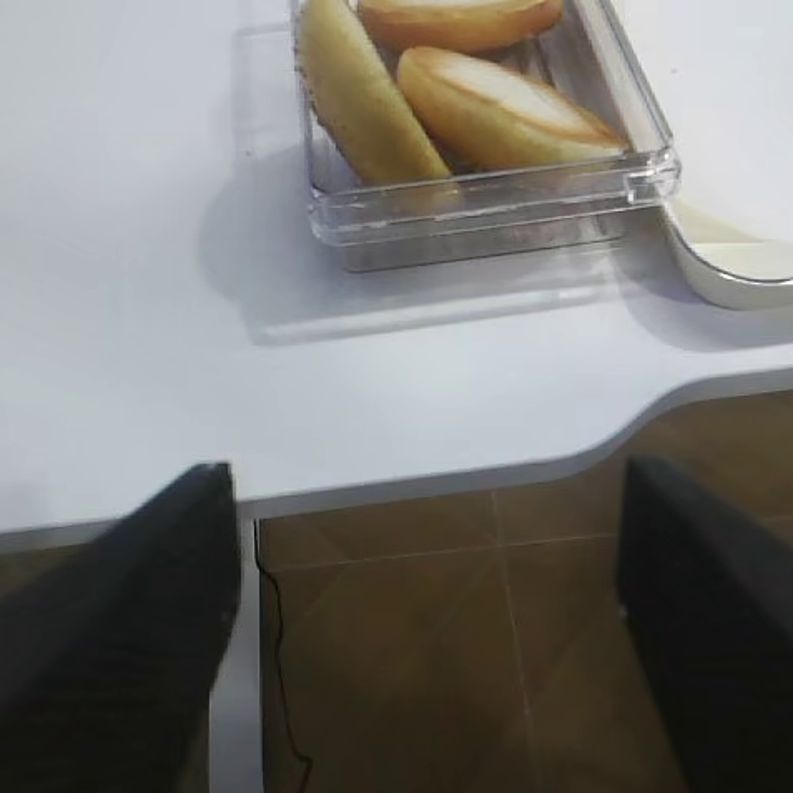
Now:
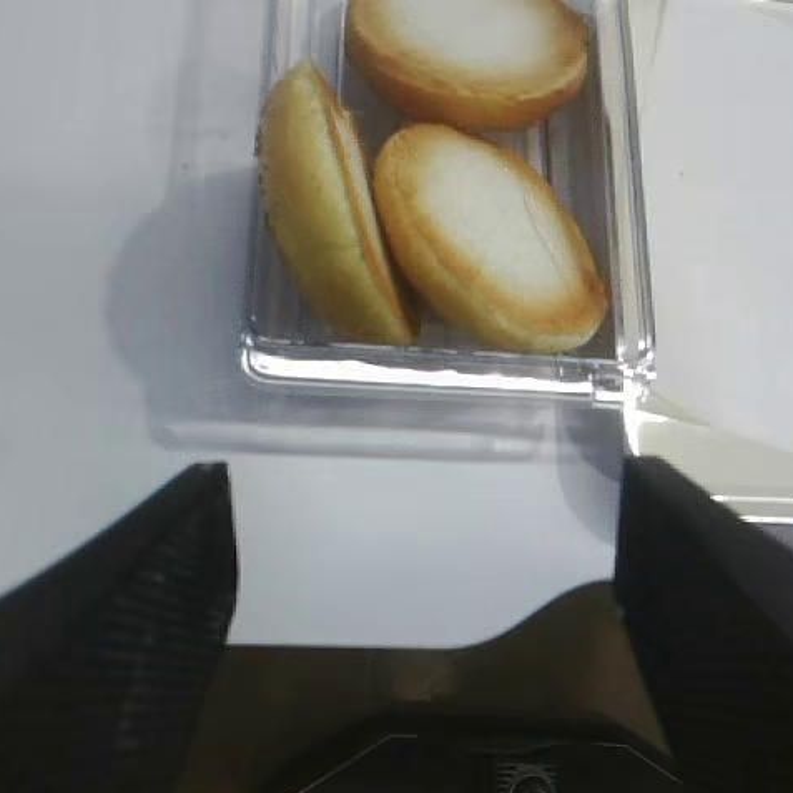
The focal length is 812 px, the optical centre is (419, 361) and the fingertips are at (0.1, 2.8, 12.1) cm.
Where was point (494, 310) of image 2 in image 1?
[517, 121]
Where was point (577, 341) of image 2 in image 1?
[602, 152]
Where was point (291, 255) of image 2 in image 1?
[336, 115]
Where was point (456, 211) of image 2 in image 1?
[469, 79]
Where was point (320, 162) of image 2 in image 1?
[344, 23]
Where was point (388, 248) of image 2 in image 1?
[415, 111]
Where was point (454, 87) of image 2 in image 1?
[449, 13]
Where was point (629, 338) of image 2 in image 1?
[649, 146]
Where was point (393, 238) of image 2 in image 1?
[417, 101]
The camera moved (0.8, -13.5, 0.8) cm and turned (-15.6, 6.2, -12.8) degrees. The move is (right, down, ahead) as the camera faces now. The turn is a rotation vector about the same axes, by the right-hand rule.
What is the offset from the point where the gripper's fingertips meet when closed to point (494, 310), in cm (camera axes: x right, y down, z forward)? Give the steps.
Match in image 1: (517, 121)
Lens distortion: small
With the camera's turn undone = (517, 121) rotated by (15.6, -6.2, 12.8) degrees = (519, -119)
Disparity in y = -119 - 310 = -429 px
Pixels from centre = -119 - 361 = -480 px
Depth = (focal length × move down - pixels from centre × move ahead) / disparity = (812 × (-13.5) - (-480) × 0.8) / (-429) = (-10962 - (-384)) / (-429) = -10578 / (-429) = 24.7 cm
Right of the camera = (x - centre x) × depth / focal length = (494 - 419) × 24.7 / 812 = 2.3 cm
Down from the camera = (y - centre y) × depth / focal length = (310 - 361) × 24.7 / 812 = -1.6 cm
From the fingertips = (right, down, depth) - fingertips = (2.3, -1.6, 24.7) - (0.1, 2.8, 12.1) = (2.2, -4.4, 12.6) cm
Between the fingers? no
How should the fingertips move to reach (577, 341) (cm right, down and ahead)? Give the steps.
Match in image 1: (602, 152)
Lens distortion: small
With the camera's turn undone = (602, 152) rotated by (15.6, -6.2, 12.8) degrees = (597, -56)
Disparity in y = -56 - 341 = -397 px
Pixels from centre = -56 - 361 = -417 px
Depth = (focal length × move down - pixels from centre × move ahead) / disparity = (812 × (-13.5) - (-417) × 0.8) / (-397) = (-10962 - (-333.6)) / (-397) = -10628.4 / (-397) = 26.8 cm
Right of the camera = (x - centre x) × depth / focal length = (577 - 419) × 26.8 / 812 = 5.2 cm
Down from the camera = (y - centre y) × depth / focal length = (341 - 361) × 26.8 / 812 = -0.7 cm
From the fingertips = (right, down, depth) - fingertips = (5.2, -0.7, 26.8) - (0.1, 2.8, 12.1) = (5.1, -3.5, 14.7) cm
Between the fingers? no
